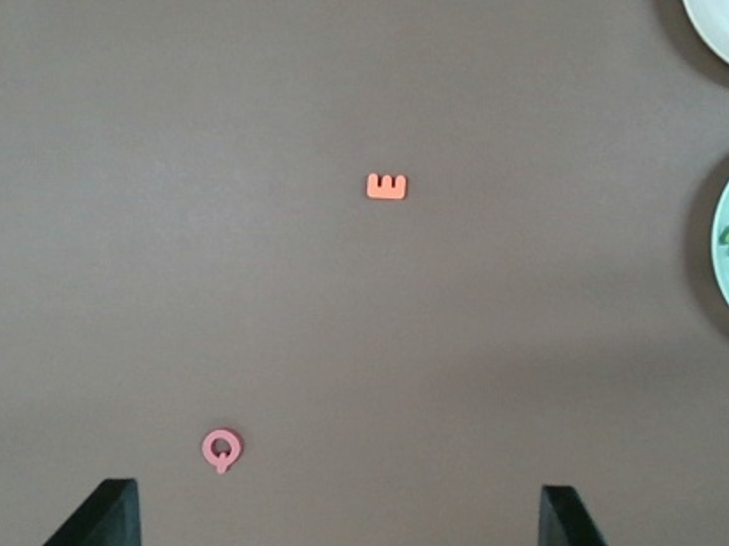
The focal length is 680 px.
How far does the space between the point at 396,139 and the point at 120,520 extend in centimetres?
47.6

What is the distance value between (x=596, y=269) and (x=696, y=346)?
11.1cm

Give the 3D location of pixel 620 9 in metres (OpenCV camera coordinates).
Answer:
(0.218, -0.224, 0.566)

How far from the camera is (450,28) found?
0.573 meters

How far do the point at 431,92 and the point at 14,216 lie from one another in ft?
1.239

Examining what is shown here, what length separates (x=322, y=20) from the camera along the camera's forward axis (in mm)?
577

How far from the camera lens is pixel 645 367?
58.5 cm

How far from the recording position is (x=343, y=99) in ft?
1.905

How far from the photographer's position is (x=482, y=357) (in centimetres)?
59.0

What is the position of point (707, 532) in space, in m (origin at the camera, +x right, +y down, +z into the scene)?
(0.302, 0.229, 0.592)

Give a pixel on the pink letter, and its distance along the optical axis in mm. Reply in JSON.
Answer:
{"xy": [222, 446], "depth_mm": 603}

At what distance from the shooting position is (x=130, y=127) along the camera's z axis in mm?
590

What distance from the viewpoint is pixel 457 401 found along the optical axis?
0.594 metres

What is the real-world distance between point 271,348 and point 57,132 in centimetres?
26.4

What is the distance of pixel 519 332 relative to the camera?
587 mm
